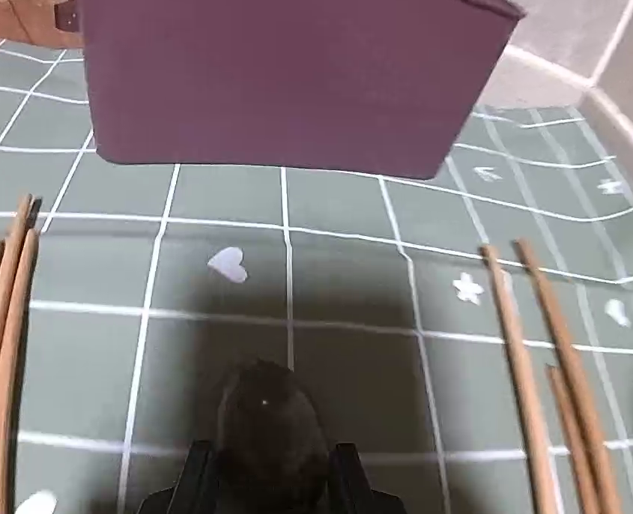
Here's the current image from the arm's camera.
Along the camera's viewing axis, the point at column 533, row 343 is 18.2 cm out.
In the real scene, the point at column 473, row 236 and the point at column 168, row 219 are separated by 14.3 cm, point to point.
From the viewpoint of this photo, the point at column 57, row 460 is 10.8 cm away.
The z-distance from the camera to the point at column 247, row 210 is 19.4 cm.
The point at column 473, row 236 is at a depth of 21.9 cm.
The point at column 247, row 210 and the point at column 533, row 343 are 13.5 cm apart.
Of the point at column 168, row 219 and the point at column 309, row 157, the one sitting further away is the point at column 309, row 157.
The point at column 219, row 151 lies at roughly 20.7 cm from the camera.
